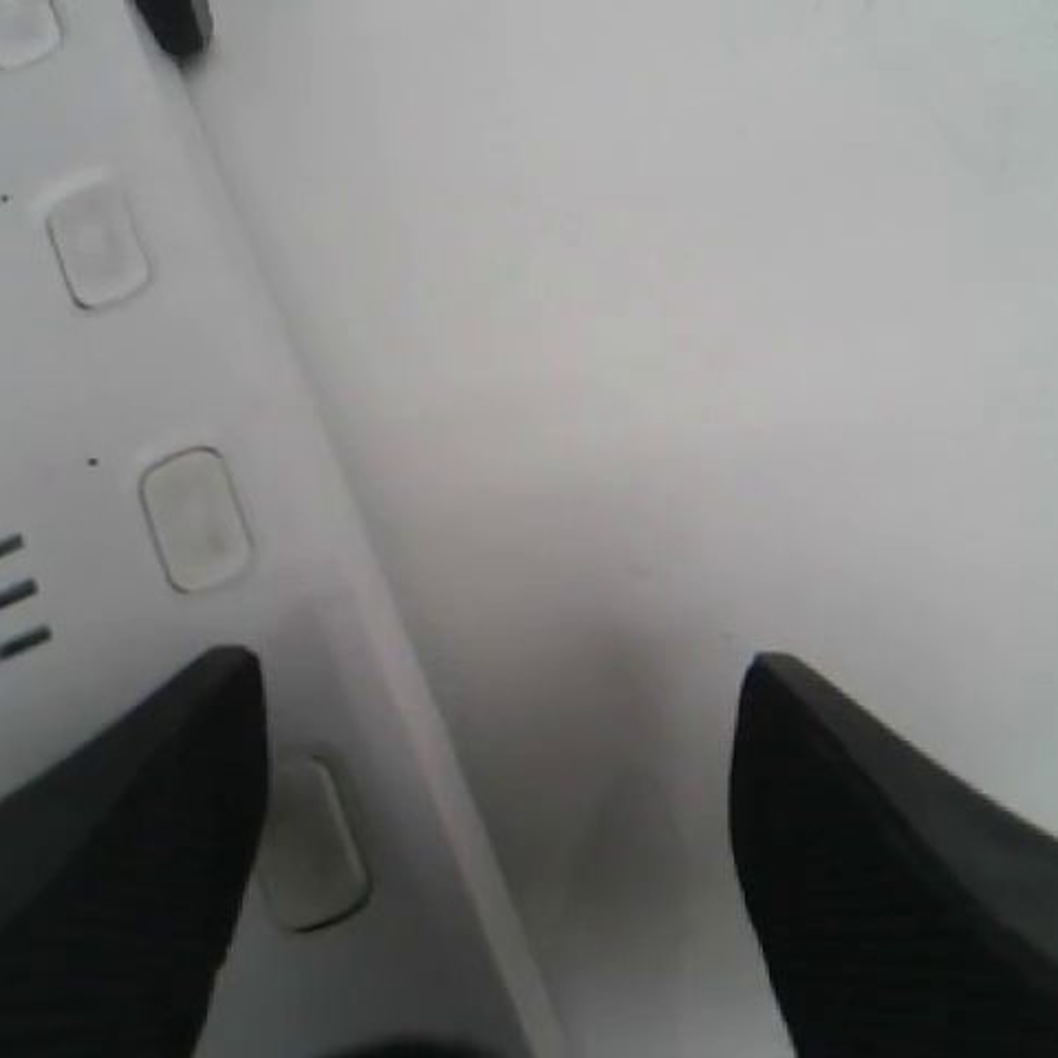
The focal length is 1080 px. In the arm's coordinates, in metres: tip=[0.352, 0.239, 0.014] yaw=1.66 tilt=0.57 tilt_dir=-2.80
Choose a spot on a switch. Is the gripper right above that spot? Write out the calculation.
Switch: at (314, 840)
Where the gripper would land: (525, 770)
Offset right in the picture ~ -0.022 m
Offset up in the picture ~ -0.006 m
Picture right, in the arm's axes = (cos(yaw), sin(yaw)) = (cos(1.66), sin(1.66)) = (-0.089, 0.996)
Picture up, in the arm's axes = (-sin(yaw), cos(yaw)) = (-0.996, -0.089)
Move = offset right * picture right + offset up * picture up = -0.022 * (-0.089, 0.996) + (-0.006) * (-0.996, -0.089) = (0.008, -0.021) m
Goal = tip + move = (0.352, 0.239) + (0.008, -0.021) = (0.360, 0.218) m
Distance to move = sqrt(0.008**2 + (-0.021)**2) = 0.022 m
Lined up (within 0.02 m)? 0.022 >= 0.02, so no
